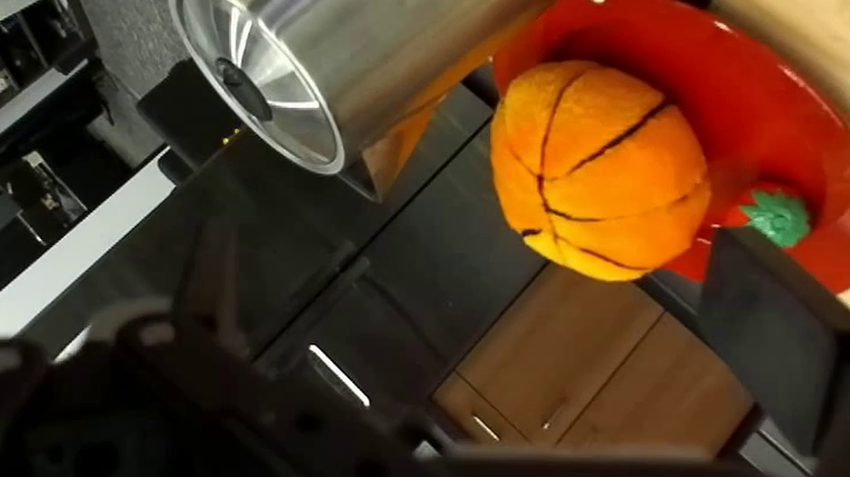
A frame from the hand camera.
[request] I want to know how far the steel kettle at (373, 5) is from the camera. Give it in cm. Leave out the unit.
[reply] 36.3
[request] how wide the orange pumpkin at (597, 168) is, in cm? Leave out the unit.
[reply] 13.6
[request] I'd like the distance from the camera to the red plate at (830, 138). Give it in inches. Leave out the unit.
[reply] 17.8
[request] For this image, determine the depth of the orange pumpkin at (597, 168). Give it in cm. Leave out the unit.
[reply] 49.3
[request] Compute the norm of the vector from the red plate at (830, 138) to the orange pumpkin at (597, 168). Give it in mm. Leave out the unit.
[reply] 119
